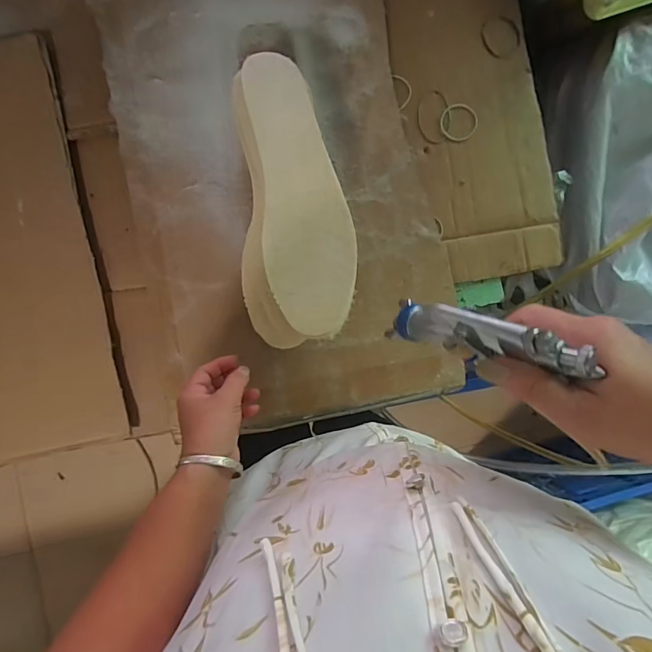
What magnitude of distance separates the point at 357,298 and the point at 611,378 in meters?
0.343

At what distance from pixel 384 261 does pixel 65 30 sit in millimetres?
497

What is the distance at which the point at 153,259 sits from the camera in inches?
20.89

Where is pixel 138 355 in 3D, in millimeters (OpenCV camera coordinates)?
(-234, 37, 530)

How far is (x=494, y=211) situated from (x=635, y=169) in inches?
8.52

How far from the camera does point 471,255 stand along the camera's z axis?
0.556 metres

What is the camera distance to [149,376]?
20.88 inches

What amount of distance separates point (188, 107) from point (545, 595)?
57.6 centimetres

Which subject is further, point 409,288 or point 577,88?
point 577,88

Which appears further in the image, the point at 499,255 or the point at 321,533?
the point at 499,255

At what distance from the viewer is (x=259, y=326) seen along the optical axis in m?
0.498

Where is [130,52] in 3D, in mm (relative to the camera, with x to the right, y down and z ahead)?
(-236, -331, 514)

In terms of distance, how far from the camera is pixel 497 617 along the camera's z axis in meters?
0.191

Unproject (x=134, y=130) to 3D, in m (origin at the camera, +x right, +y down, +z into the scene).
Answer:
(-0.235, -0.240, 0.522)

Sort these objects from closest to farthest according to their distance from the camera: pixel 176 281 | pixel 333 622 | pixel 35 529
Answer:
pixel 333 622 → pixel 176 281 → pixel 35 529

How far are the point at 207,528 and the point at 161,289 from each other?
29.3 cm

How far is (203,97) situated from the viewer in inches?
20.30

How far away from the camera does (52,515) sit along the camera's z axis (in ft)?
4.105

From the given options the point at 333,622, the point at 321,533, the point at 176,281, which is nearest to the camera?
the point at 333,622

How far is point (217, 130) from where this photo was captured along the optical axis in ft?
1.700

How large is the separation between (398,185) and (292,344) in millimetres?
244

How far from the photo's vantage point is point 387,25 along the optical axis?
21.83 inches

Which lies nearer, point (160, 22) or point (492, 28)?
point (160, 22)
